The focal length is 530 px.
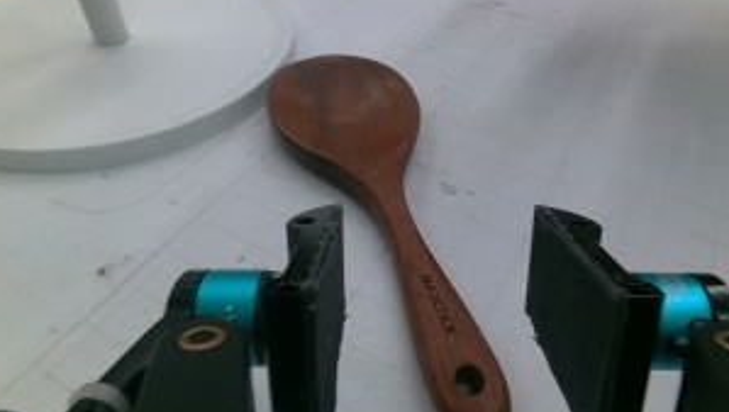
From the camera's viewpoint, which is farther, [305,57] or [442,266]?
[305,57]

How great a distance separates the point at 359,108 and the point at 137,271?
0.128m

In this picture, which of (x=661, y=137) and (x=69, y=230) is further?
(x=661, y=137)

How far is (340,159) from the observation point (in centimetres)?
23.1

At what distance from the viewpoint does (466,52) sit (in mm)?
328

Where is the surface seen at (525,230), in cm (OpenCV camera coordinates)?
(6.8, 1.0, 22.1)

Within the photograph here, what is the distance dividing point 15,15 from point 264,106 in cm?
17.9

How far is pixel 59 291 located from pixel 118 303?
2.4 centimetres

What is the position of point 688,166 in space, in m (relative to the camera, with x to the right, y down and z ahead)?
(0.159, -0.019, 0.252)

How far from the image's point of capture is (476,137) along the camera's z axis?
26.7cm

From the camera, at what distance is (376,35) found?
13.43 inches

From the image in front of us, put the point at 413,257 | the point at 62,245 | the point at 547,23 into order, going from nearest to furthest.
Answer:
1. the point at 413,257
2. the point at 62,245
3. the point at 547,23

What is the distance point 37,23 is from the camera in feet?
1.078

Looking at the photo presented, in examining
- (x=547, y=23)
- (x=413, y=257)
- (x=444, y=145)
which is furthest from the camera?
(x=547, y=23)

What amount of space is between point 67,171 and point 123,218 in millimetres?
45

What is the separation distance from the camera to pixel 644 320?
6.8cm

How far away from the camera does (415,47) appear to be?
1.088ft

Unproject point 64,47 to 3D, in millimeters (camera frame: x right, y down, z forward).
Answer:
(-170, -90, 309)

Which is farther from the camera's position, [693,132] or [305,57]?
[305,57]

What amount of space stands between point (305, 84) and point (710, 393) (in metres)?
0.245

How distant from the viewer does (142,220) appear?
22.6 centimetres

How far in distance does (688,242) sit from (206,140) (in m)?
0.225

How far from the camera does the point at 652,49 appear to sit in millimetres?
335
